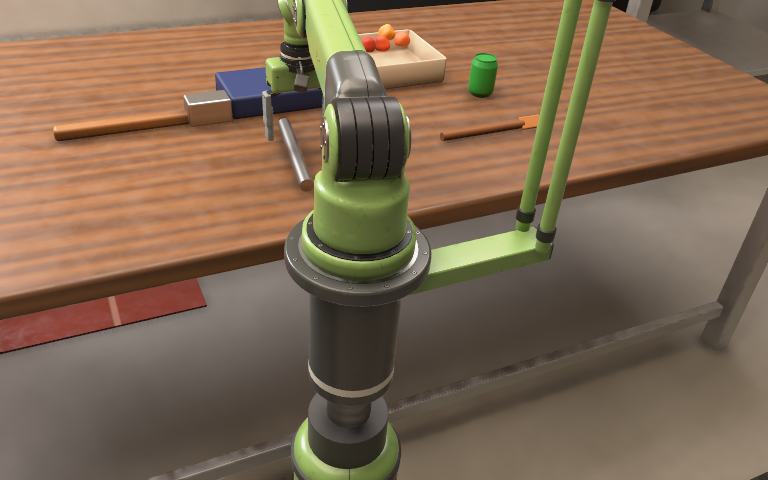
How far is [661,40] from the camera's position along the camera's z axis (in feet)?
6.78

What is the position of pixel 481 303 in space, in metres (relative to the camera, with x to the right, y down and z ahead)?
(0.301, 0.196, 2.208)

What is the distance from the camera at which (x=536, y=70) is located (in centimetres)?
181.8

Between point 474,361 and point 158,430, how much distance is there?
85.2 cm

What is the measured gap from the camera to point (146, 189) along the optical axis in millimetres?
1253

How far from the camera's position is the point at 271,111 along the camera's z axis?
132.0cm

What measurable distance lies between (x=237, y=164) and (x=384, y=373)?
0.61 m

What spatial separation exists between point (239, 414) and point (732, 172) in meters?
2.30

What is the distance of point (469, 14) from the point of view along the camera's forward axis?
7.002 feet

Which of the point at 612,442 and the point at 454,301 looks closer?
the point at 612,442

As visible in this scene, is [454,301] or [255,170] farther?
[454,301]

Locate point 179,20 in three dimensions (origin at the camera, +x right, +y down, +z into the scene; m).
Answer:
(-1.120, -1.202, 3.922)

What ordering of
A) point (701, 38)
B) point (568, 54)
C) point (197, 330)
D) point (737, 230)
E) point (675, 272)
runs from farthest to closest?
point (701, 38) → point (737, 230) → point (675, 272) → point (197, 330) → point (568, 54)

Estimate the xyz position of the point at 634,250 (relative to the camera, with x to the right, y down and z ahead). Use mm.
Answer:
(872, 37, 2494)

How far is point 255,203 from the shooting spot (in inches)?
48.89

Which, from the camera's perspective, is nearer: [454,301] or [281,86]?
[281,86]

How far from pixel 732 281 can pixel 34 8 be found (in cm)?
340.1

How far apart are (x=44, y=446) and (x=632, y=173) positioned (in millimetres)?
1457

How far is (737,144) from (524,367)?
2.302ft

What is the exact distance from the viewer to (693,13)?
3487 millimetres

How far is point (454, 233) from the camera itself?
2502 mm

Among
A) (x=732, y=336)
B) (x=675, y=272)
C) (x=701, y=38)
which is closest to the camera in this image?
(x=732, y=336)

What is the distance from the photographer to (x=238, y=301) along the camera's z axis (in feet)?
7.01
